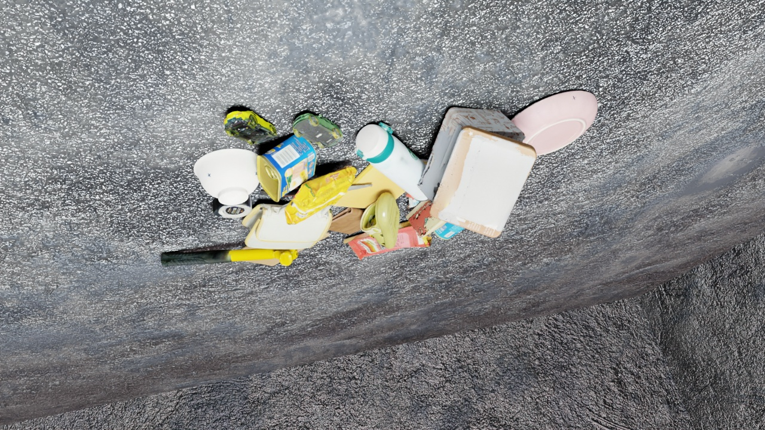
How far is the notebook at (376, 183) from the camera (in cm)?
114.1
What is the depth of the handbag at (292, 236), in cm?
111.5
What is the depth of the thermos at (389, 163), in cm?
100.2
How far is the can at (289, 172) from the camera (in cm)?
91.5
